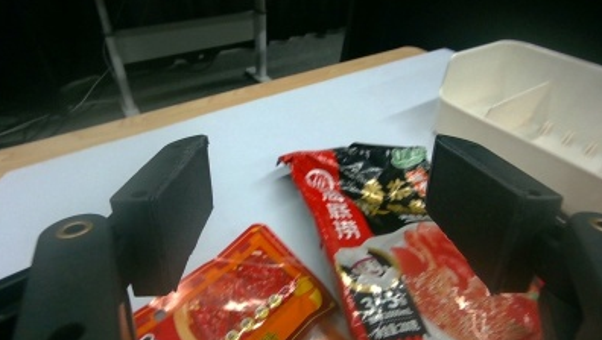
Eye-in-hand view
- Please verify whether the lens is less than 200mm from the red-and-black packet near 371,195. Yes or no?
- no
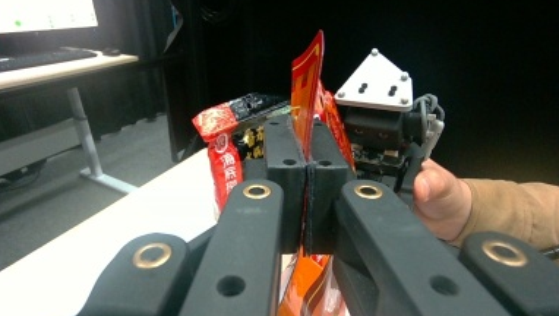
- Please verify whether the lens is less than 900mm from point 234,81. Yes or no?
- no
